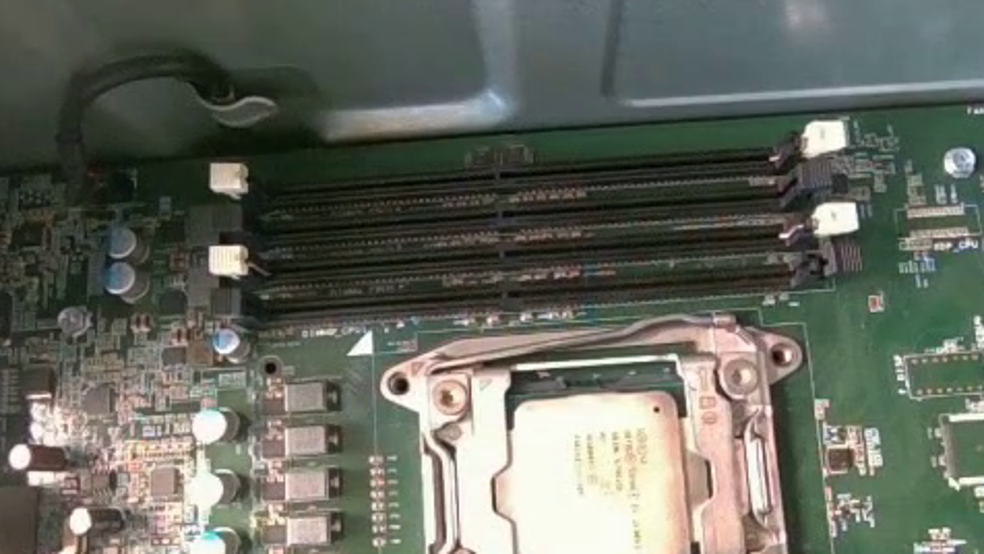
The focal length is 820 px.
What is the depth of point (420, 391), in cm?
19.8
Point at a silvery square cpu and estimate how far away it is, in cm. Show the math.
Position in the image: (598, 484)
Endpoints: (507, 495), (685, 480)
Size in pixels = sqrt((685 - 507)^2 + (495 - 480)^2) = 179 px
Physical size: about 4.1 cm
Distance = focal length * physical size / size in pixels = 820 * 4.1 / 179 = 18.8 cm
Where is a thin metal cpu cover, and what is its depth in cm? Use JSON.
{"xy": [749, 480], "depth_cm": 19.1}
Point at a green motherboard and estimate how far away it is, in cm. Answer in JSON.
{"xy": [966, 542], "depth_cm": 19.3}
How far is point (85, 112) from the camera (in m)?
0.19
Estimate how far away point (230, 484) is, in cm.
19.4
